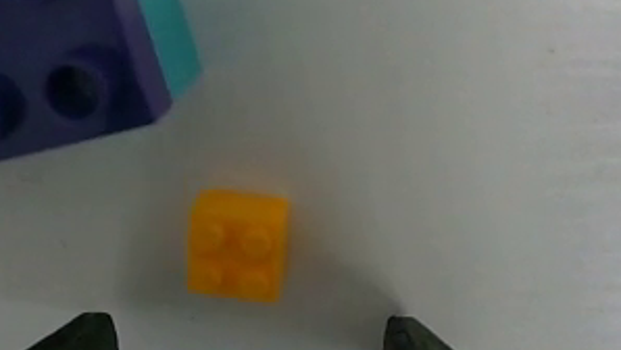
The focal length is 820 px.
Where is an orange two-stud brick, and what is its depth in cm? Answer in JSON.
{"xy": [240, 230], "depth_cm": 13.9}
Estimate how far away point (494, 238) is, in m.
0.141
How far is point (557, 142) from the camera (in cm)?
13.2
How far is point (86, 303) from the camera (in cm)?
16.1
